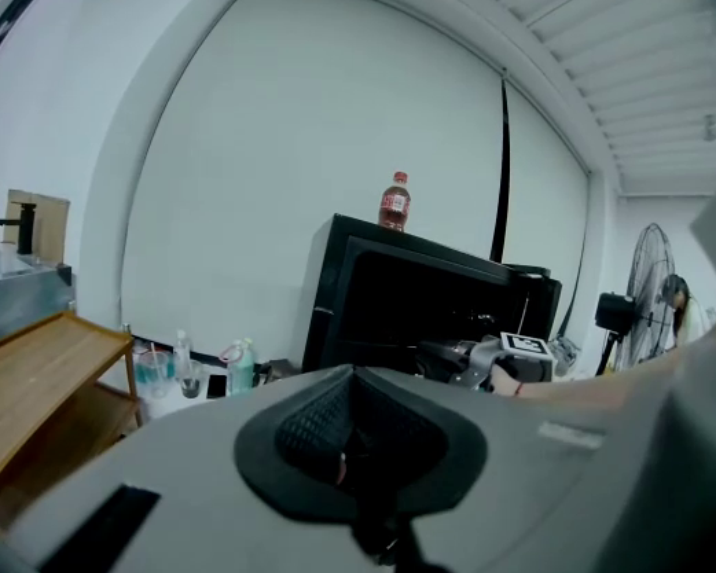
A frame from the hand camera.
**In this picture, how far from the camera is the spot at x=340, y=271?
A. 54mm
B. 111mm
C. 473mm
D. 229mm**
D. 229mm

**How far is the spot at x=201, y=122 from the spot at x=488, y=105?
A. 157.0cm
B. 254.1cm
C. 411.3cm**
A. 157.0cm

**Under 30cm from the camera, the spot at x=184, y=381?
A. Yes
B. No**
B. No

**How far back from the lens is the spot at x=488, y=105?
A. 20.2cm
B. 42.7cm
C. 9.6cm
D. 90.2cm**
D. 90.2cm

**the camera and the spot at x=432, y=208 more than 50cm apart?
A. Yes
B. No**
A. Yes

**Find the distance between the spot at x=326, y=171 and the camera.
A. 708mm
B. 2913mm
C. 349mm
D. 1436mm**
A. 708mm

